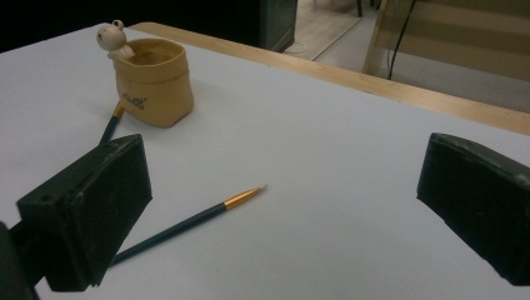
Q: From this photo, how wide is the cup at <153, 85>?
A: My estimate is 7.5 centimetres.
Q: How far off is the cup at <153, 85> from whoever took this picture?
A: Looks like 27.6 centimetres.
